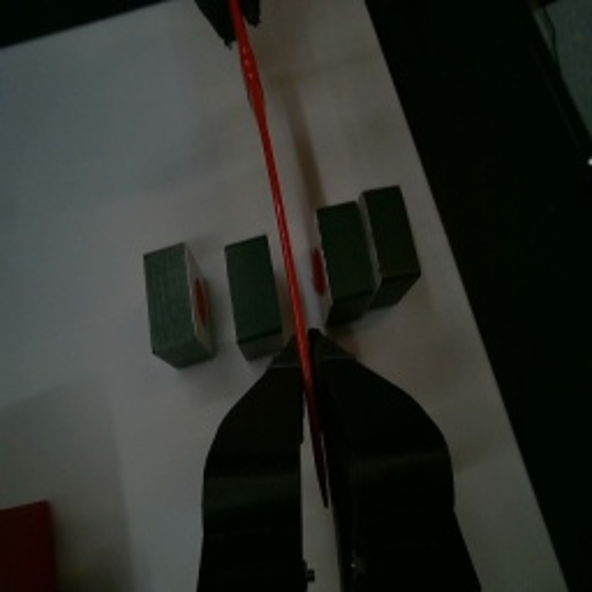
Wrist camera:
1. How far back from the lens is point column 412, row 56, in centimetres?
21 cm
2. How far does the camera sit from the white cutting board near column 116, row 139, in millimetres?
203 mm
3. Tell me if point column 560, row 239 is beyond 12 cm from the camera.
Yes
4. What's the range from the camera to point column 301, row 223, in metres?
0.19 m
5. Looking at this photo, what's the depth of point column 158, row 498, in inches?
6 in
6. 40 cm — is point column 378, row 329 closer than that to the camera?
Yes
